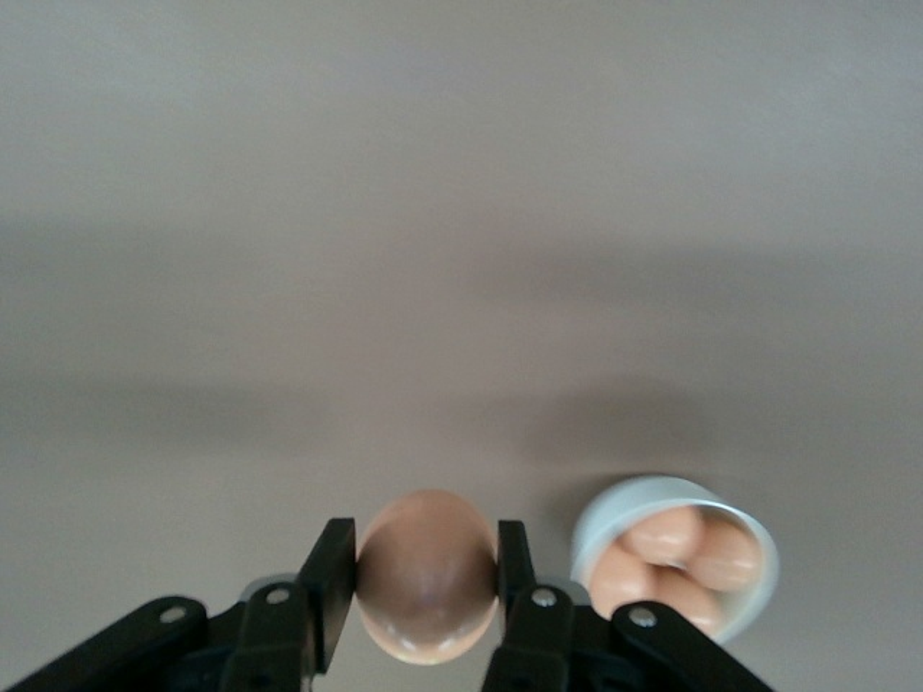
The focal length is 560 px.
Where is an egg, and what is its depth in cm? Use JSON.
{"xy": [427, 554], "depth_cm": 14.8}
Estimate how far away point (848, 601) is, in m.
0.397
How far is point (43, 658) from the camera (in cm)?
38.6
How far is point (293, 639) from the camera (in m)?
0.101
